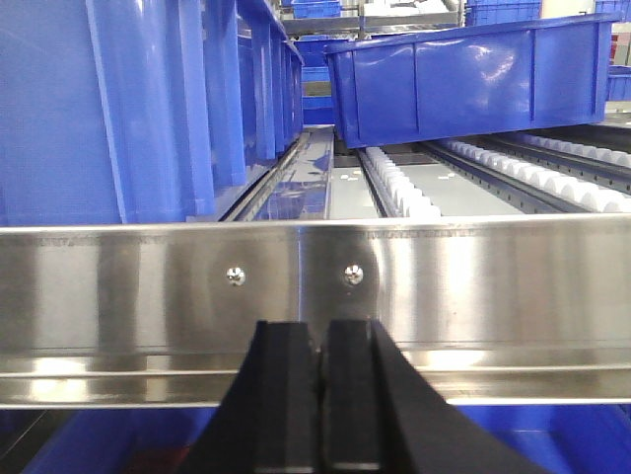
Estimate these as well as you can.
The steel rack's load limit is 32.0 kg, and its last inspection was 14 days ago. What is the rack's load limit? The rack's load limit is 32.0 kg.
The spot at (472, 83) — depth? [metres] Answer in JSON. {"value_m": 0.785}
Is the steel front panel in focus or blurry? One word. Focused
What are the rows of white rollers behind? The steel front panel
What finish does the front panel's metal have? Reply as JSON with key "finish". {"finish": "brushed"}
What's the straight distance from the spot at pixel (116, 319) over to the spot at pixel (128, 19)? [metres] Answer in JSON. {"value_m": 0.139}
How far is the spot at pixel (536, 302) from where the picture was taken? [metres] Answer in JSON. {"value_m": 0.231}
